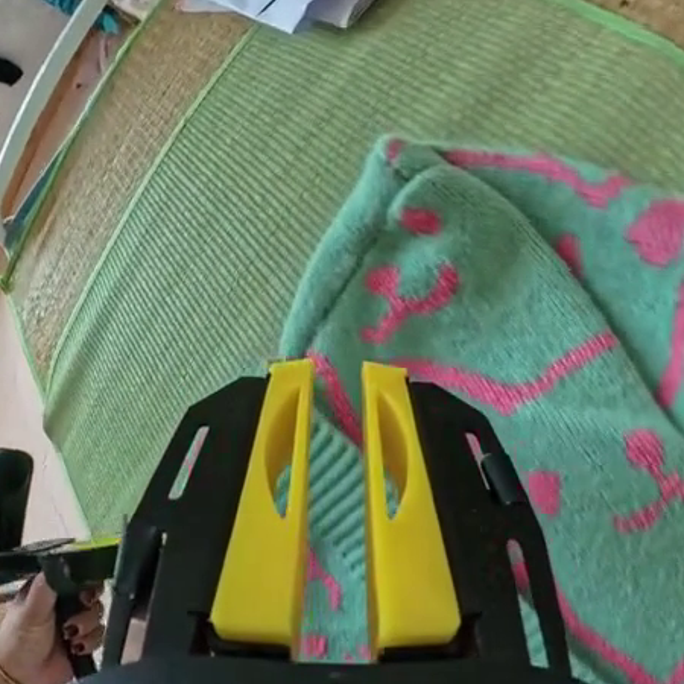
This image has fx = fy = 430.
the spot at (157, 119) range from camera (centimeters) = 44.1
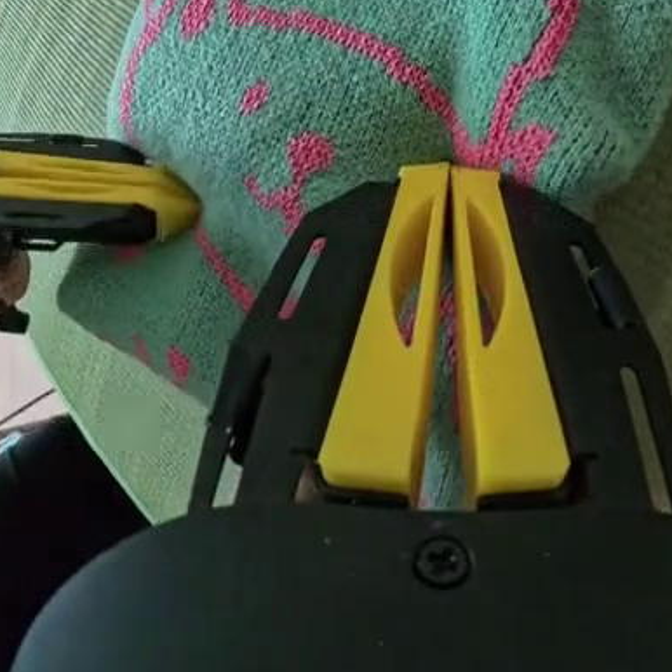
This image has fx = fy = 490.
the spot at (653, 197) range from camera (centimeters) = 18.4
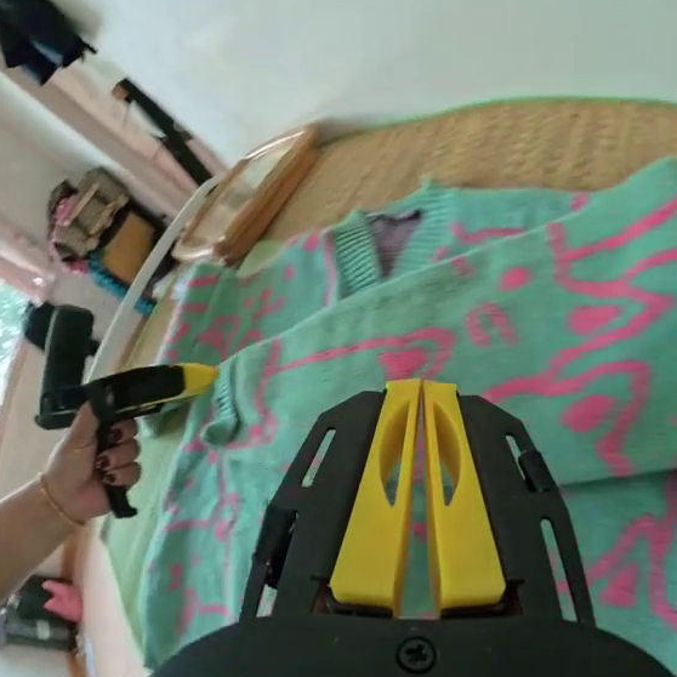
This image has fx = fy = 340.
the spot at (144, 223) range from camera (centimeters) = 213.3
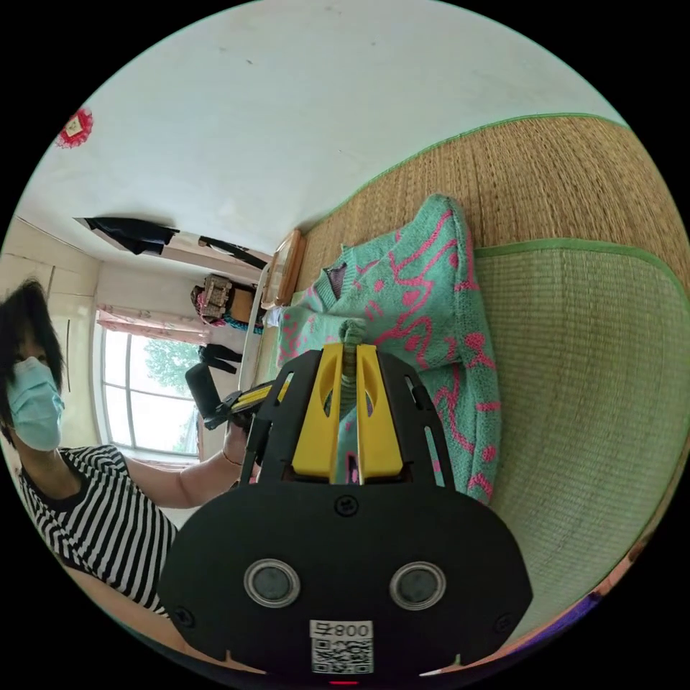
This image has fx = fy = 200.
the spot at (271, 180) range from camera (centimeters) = 45.9
